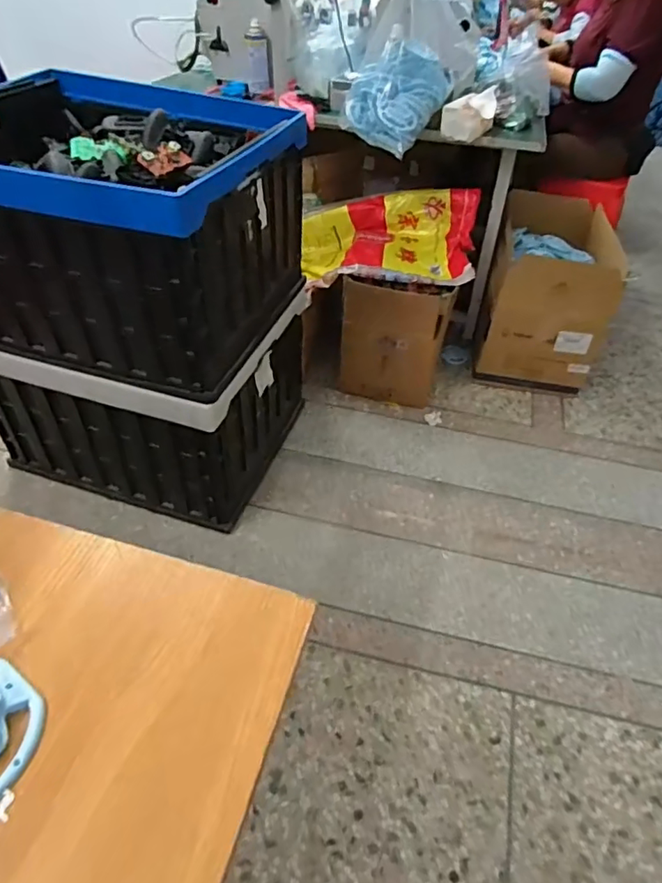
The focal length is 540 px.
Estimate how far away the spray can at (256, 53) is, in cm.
157.9
